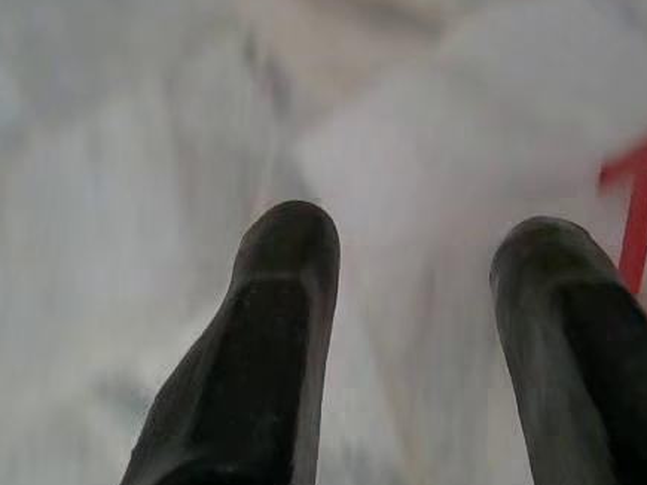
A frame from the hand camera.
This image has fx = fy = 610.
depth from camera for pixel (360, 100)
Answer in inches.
33.0 in
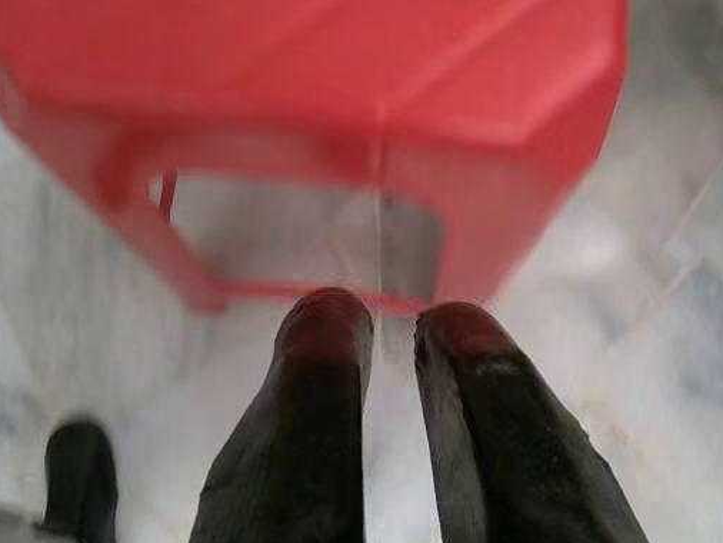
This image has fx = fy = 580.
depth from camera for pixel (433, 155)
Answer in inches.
9.1 in
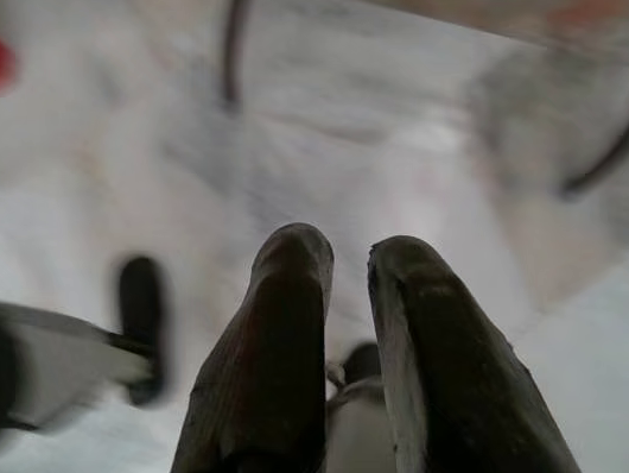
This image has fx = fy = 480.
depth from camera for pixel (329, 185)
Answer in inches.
25.6 in
